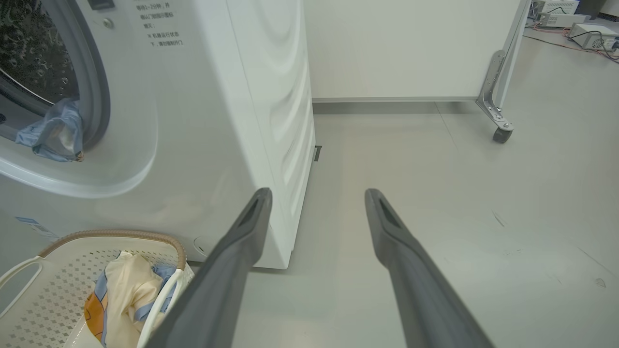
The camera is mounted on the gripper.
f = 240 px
Prompt: What is the depth value of pixel (251,151)? Answer in inches. Answer in a sentence.
Response: By my estimate, pixel (251,151) is 10.9 inches from the camera.

Prompt: What distance separates pixel (552,107) from the camera? Answer in inches. Answer in a sentence.
Response: The range from the camera to pixel (552,107) is 33.1 inches.

Prompt: How far apart are pixel (251,151) and pixel (126,100) in real space, point to point? Answer in inches. Answer in a sentence.
Response: Between pixel (251,151) and pixel (126,100), the distance is 5.6 inches.

Prompt: What's the straight distance from pixel (166,104) over to pixel (248,99)? Answer in inches. Answer in a sentence.
Response: Measured in 3D, the distance from pixel (166,104) to pixel (248,99) is 3.2 inches.

Prompt: How far from the camera would you say pixel (126,100) is? Answer in inches. Answer in a sentence.
Response: The distance between the lens and pixel (126,100) is 9.9 inches.

Prompt: Guess how far pixel (526,180) is from the lens. Answer in inches. Answer in a sentence.
Response: Measured from the camera, pixel (526,180) is 23.3 inches away.

